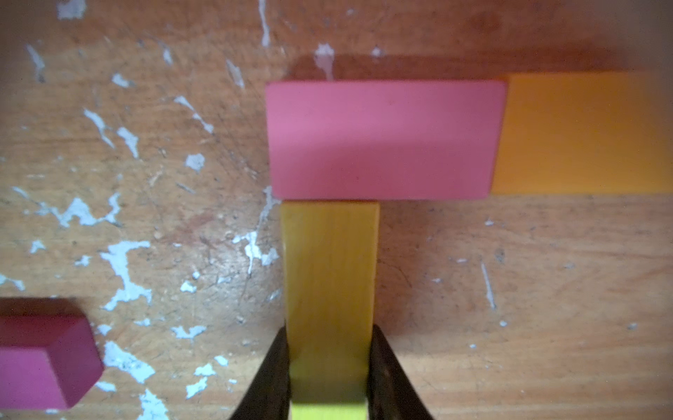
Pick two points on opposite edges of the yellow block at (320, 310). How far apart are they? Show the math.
Real size ≈ 2.9 cm
Opposite edges: (285, 310), (374, 310)
Apparent size = 374 - 285 = 89 px
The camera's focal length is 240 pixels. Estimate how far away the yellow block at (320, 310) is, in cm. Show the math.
Distance from the camera = focal length × real size / apparent size = 240 × 2.9 / 89 = 7.8 cm
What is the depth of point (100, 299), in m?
0.10
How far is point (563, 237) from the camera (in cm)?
8.9
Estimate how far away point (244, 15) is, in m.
0.07
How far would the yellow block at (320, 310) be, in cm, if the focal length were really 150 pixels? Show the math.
Distance from the camera = focal length × real size / apparent size = 150 × 2.9 / 89 = 4.9 cm
